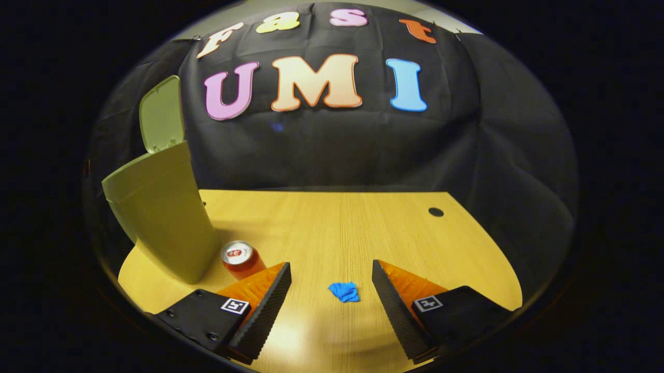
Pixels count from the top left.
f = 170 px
How much distance separates the camera from the spot at pixel (230, 136) in cm?
Its depth is about 58.1 centimetres.

is the spot at pixel (279, 167) further away than 30 centimetres from cam
Yes.

Depth to the spot at pixel (466, 192), please. Give it in cm.
About 65.0 centimetres from the camera.

At what distance from the camera does the spot at pixel (254, 122) appear in cm?
Close to 55.7 centimetres.

The spot at pixel (189, 218) is it farther from camera than the spot at pixel (269, 184)?
No.

Estimate the camera's range to the spot at pixel (239, 237). Give it in cm.
About 35.7 centimetres from the camera.

Say how far the spot at pixel (239, 237) is from the spot at pixel (230, 136). Give it in cm.
Estimated: 50.5 centimetres.

